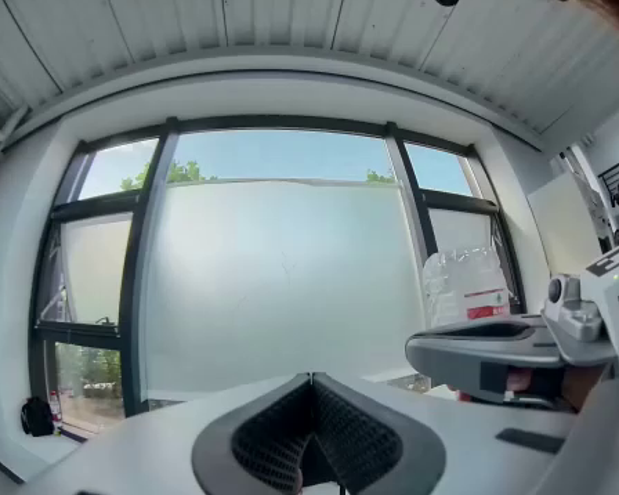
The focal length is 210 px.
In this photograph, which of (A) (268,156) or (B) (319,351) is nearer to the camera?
(B) (319,351)

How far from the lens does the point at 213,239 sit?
3.593 ft

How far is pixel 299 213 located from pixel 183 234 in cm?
67.9

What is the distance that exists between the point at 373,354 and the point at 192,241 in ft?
3.846

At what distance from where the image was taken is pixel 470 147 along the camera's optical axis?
1680 millimetres

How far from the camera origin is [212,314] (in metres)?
0.957

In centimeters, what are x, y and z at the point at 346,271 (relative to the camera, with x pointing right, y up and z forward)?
(20.3, -13.2, 113.9)

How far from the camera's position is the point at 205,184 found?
1.210m

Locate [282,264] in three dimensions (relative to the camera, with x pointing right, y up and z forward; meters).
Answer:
(-0.144, -0.091, 1.101)

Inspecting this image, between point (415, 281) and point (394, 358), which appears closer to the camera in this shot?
point (394, 358)

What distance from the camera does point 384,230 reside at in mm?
1271

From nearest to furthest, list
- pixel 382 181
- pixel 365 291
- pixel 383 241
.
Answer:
pixel 365 291
pixel 383 241
pixel 382 181

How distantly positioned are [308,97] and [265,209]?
87.3 cm

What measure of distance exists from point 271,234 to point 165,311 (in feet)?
2.334

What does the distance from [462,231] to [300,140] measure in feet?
4.357

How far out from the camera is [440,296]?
0.612m

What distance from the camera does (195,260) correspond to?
104.1 cm

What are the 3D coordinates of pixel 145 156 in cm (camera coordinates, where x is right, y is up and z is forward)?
(-118.1, 69.1, 124.9)

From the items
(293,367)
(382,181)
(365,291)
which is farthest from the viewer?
(382,181)

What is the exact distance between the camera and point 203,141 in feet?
4.407

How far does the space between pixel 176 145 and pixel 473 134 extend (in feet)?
8.198

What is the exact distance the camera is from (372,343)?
1.020m
